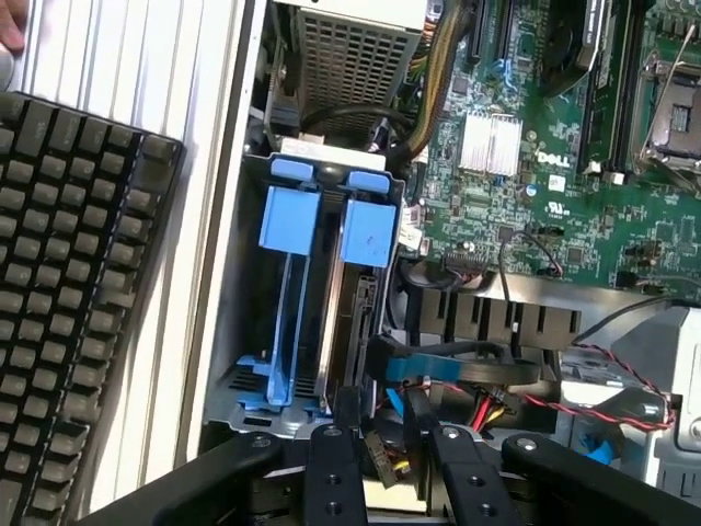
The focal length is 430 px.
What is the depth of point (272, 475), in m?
0.09
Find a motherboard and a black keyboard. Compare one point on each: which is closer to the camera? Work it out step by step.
Motherboard: pixel (581, 159), depth ≈ 33.5 cm
Black keyboard: pixel (89, 181), depth ≈ 29.6 cm
Depths: 29.6 < 33.5
Closer: black keyboard
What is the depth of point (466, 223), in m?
0.33
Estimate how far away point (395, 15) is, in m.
0.18
